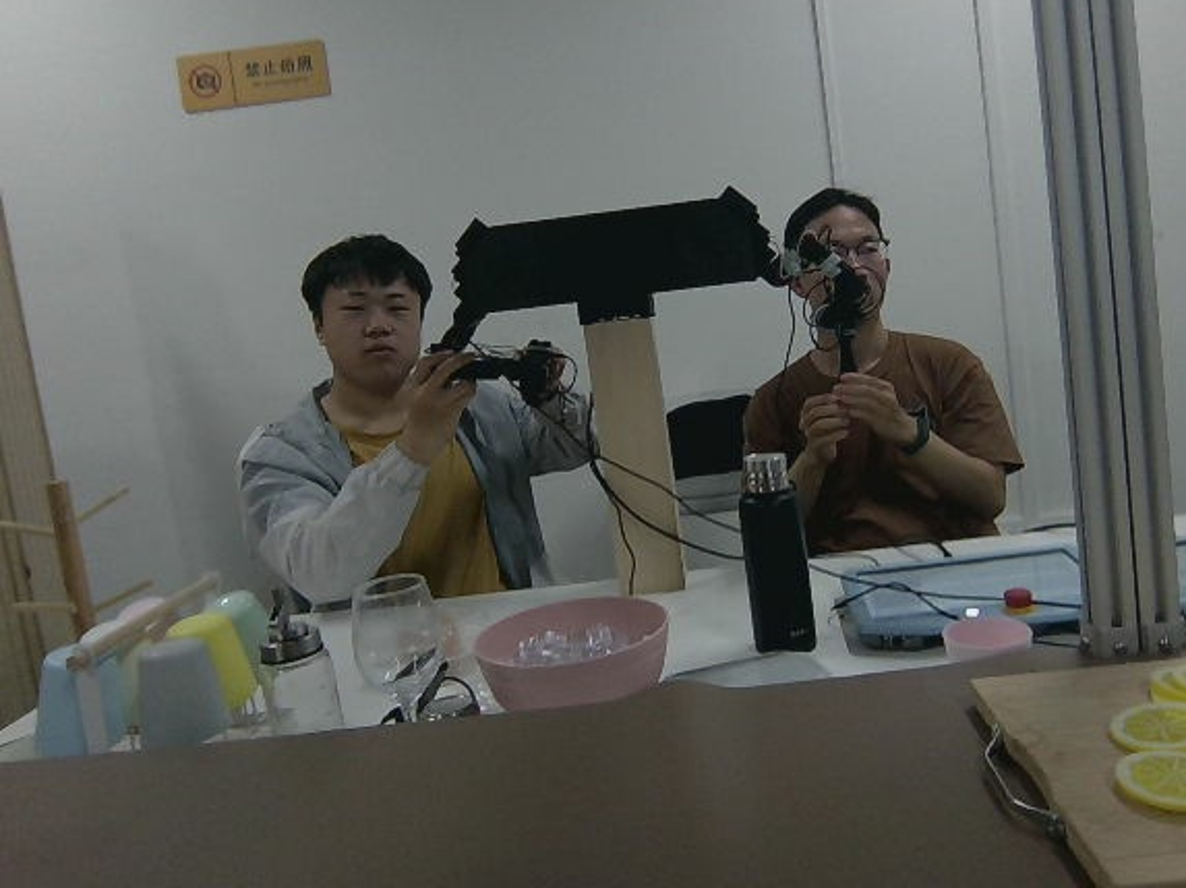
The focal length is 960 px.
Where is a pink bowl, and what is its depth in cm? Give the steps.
Position in the image: (624, 671)
Endpoints: (478, 664), (665, 640)
Apparent size = sqrt((665 - 478)**2 + (664 - 640)**2) = 189 px
Actual size ~ 17.6 cm
Distance from the camera = focal length * actual size / apparent size = 960 * 17.6 / 189 = 89.4 cm
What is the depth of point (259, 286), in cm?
261.9
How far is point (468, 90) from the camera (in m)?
2.582
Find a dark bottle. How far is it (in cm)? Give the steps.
Position in the image: (771, 510)
Endpoints: (746, 555), (805, 548)
Apparent size = sqrt((805 - 746)**2 + (555 - 548)**2) = 59 px
Actual size ~ 6.6 cm
Distance from the camera = focal length * actual size / apparent size = 960 * 6.6 / 59 = 107.4 cm
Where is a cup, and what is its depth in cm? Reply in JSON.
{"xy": [181, 702], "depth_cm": 83.4}
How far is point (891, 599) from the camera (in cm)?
112.2
